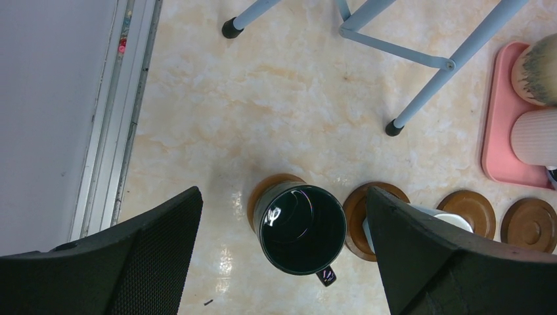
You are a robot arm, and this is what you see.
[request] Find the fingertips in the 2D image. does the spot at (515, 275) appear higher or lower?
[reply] Lower
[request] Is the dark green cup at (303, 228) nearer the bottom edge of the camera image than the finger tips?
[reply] Yes
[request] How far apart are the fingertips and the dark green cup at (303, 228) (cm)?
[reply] Around 22 centimeters
